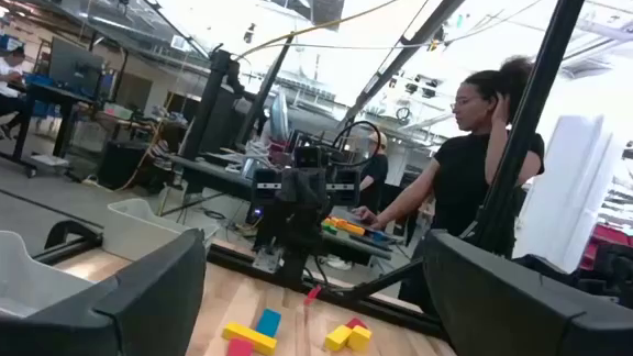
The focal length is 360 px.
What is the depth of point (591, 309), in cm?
6.1
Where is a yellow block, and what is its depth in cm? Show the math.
Location: (235, 331)
Endpoints: (224, 328), (275, 349)
Size in the image = √((275 - 224)² + (349 - 328)²) = 55 px
Actual size ≈ 7.6 cm
Distance from the camera = focal length · actual size / size in the image = 360 · 7.6 / 55 = 49.7 cm
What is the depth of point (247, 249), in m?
0.860
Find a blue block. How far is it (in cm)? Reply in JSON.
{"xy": [267, 325], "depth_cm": 54.7}
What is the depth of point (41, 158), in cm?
393.6
